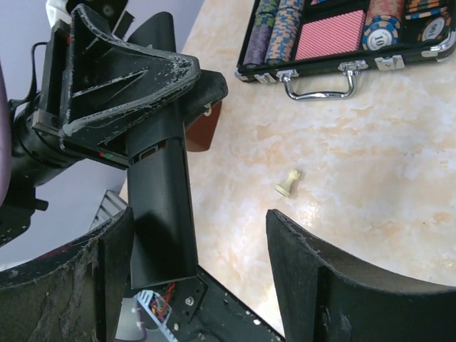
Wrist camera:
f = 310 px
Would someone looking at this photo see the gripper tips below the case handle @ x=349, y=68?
Yes.
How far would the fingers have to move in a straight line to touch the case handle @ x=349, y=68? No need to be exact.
340 mm.
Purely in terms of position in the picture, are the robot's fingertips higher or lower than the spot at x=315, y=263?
Higher.
